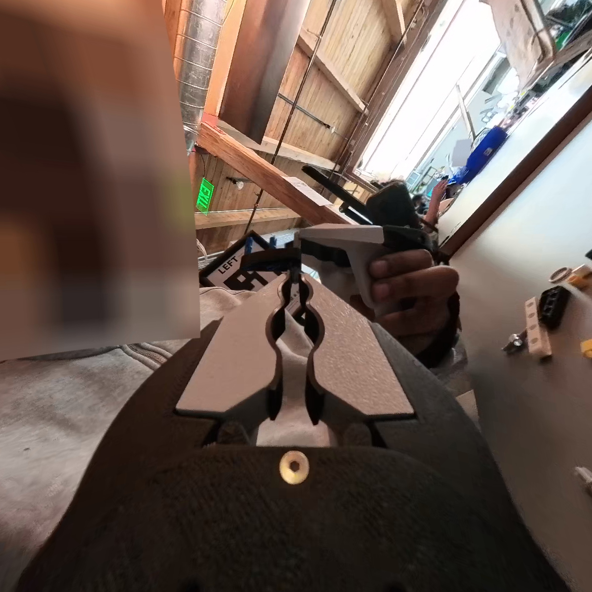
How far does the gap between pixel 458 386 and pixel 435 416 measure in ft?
0.672

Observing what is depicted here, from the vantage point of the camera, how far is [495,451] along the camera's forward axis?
0.490ft

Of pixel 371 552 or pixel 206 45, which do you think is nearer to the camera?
pixel 371 552

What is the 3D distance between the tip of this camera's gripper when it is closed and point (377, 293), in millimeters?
64

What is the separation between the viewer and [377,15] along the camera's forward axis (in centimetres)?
405.1

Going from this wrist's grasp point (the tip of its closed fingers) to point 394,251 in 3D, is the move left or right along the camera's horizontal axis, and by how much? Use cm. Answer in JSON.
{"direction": "right", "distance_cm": 7.5}

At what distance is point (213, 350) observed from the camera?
0.082m

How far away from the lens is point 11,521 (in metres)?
0.120

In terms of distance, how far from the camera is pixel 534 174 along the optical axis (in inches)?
19.62

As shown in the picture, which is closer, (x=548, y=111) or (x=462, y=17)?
(x=548, y=111)

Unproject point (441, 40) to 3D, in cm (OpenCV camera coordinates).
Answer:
(261.0, -460.2, 446.9)

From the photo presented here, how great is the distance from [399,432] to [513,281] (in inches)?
11.98

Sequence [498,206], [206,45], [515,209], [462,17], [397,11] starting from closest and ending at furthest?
[515,209] → [498,206] → [206,45] → [397,11] → [462,17]

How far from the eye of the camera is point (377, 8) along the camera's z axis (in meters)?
3.964

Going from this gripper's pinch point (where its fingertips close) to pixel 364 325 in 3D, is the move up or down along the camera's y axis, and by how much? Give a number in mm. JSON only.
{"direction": "down", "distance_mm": 25}

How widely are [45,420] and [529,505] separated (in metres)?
0.291

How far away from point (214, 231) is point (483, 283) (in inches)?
169.17

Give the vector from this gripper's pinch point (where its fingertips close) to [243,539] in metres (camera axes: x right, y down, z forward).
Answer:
(-0.009, 0.055, -0.112)

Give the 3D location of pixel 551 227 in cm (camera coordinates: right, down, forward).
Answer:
(29.1, -7.8, 28.3)

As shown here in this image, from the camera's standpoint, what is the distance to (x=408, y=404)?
6.6cm

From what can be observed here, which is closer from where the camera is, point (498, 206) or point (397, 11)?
point (498, 206)

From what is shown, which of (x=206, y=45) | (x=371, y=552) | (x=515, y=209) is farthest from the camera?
(x=206, y=45)

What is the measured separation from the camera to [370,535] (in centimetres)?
4.1

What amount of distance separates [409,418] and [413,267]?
5.66 inches

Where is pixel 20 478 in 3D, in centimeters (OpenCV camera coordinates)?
(-15.2, 10.1, 13.7)

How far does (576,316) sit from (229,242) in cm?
493.0

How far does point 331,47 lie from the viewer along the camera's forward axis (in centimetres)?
371.5
